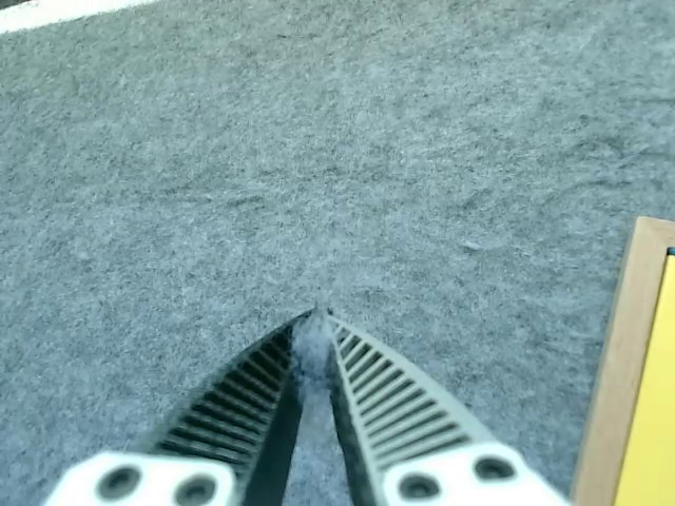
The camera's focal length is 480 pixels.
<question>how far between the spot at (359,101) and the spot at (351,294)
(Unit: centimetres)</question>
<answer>9.4 centimetres.</answer>
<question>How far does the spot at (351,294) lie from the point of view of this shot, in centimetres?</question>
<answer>18.4 centimetres.</answer>
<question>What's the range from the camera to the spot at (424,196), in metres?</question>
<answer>0.193 metres.</answer>
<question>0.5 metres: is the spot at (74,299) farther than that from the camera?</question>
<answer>No.</answer>
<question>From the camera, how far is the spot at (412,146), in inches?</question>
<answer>8.0 inches.</answer>
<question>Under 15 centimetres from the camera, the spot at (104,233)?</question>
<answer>No.</answer>
